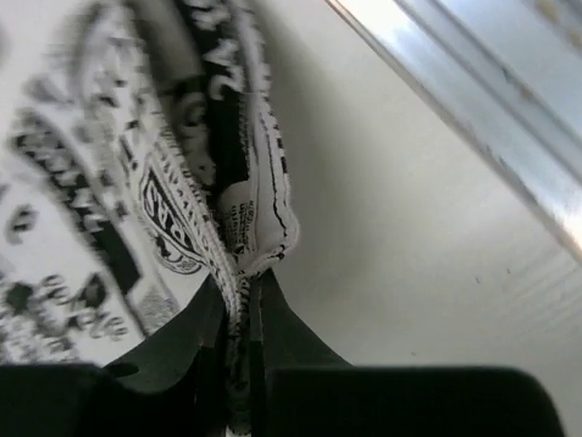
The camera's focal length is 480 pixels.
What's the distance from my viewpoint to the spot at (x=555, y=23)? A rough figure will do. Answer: ~0.17 m
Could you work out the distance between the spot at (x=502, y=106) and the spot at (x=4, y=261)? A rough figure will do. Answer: ~0.28 m
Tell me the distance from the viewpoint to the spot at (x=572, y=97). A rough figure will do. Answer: ~0.17 m
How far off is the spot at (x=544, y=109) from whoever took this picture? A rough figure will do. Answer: ~0.18 m
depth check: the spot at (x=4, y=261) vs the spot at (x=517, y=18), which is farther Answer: the spot at (x=4, y=261)
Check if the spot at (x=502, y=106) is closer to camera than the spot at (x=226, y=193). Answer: no
